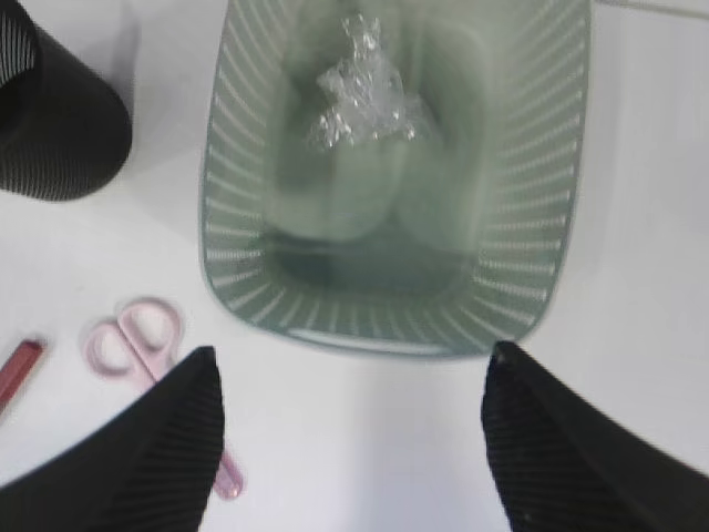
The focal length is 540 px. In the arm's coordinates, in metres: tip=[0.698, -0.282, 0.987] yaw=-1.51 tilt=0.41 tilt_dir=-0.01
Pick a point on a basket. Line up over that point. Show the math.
Basket: at (389, 323)
Where the gripper would land: (336, 285)
Error right in the picture ≈ 0.024 m
Error up in the picture ≈ -0.013 m
Picture right, in the arm's axes = (cos(yaw), sin(yaw)) = (cos(-1.51), sin(-1.51)) = (0.061, -0.998)
Picture up, in the arm's axes = (-sin(yaw), cos(yaw)) = (0.998, 0.061)
Move = error right × picture right + error up × picture up = 0.024 × (0.061, -0.998) + (-0.013) × (0.998, 0.061) = (-0.012, -0.025) m
Target = tip + move = (0.698, -0.282) + (-0.012, -0.025) = (0.686, -0.307) m
Length of the move = √((-0.012)² + (-0.025)²) = 0.028 m
Lined up before moving (within 0.02 m)? 0.028 ≥ 0.02, so no
